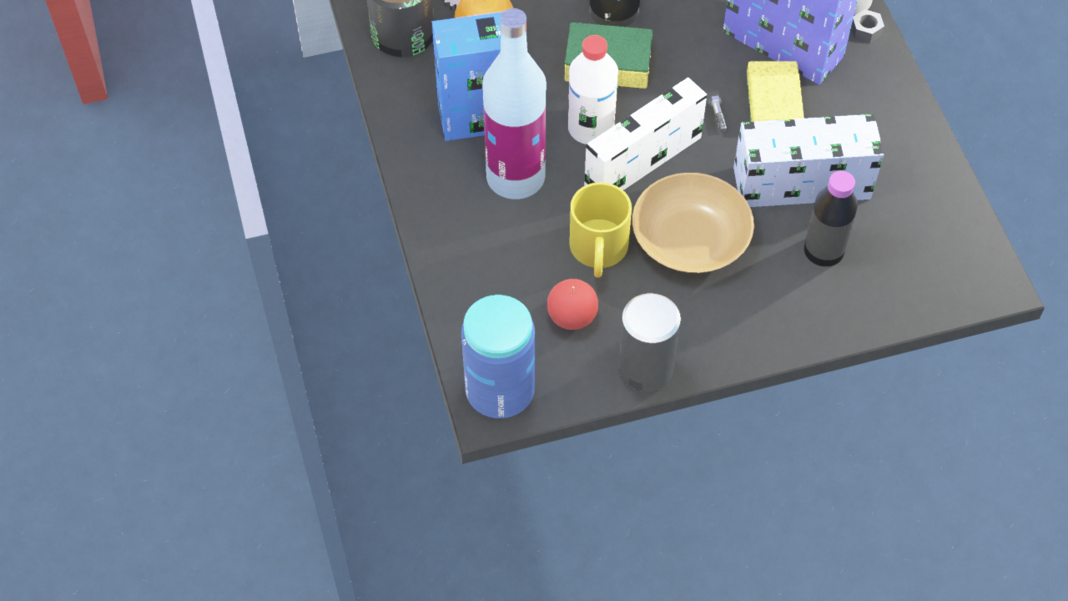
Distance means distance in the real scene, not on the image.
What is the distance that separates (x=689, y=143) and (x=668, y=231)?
0.467 feet

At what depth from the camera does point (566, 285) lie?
200.4 centimetres

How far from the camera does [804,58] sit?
2.218m

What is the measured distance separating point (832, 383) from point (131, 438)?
1.217 meters

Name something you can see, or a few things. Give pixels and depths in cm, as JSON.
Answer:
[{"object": "box", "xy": [647, 137], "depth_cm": 208.7}, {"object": "bottle", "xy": [514, 114], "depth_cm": 199.3}]

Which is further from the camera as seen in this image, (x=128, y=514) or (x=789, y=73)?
(x=128, y=514)

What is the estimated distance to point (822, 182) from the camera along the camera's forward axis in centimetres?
209.8

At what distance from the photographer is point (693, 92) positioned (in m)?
2.116

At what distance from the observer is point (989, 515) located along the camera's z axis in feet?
9.147

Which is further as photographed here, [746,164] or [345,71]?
[345,71]

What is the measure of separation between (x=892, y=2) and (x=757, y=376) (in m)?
1.622

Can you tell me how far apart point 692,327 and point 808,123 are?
0.980ft

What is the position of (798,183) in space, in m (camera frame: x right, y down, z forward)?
(0.331, -0.147, 2.095)

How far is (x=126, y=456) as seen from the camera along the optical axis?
2.847 metres

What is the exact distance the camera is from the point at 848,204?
6.527 ft

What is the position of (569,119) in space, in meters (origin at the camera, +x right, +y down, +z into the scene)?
(0.046, -0.235, 2.176)

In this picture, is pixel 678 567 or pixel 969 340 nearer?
pixel 678 567

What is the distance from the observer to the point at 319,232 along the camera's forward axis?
3092 millimetres
